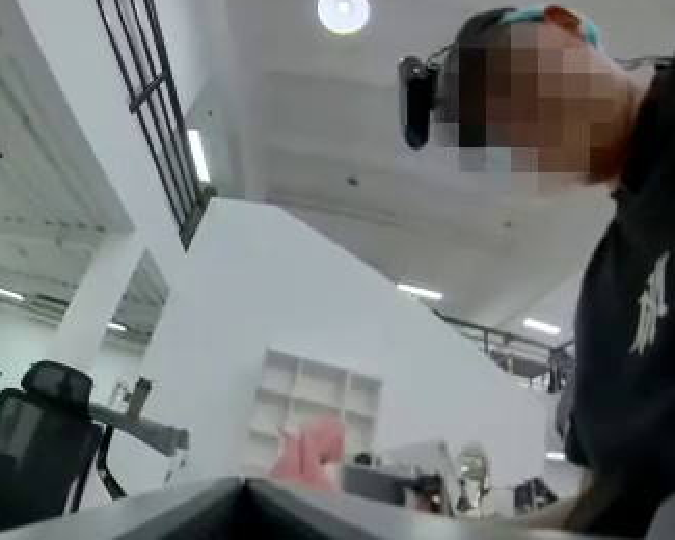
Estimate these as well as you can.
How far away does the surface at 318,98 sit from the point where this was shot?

522.1 centimeters

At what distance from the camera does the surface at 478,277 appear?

769.7 centimeters

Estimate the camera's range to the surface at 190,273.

312.3 centimeters

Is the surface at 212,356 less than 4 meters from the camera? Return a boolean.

True

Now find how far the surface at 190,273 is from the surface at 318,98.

384.1 centimeters

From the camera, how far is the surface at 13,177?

191.1 centimeters

